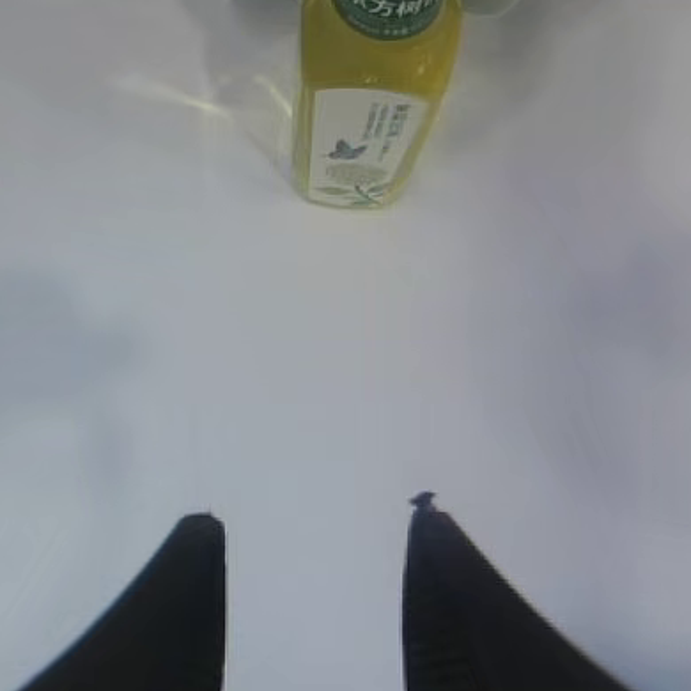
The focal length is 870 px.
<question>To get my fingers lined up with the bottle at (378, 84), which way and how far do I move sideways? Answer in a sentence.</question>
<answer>Lining my fingers up with the bottle at (378, 84) takes a sideways move of 0.026m to the right.</answer>
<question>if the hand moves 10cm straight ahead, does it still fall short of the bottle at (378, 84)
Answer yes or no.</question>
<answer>yes</answer>
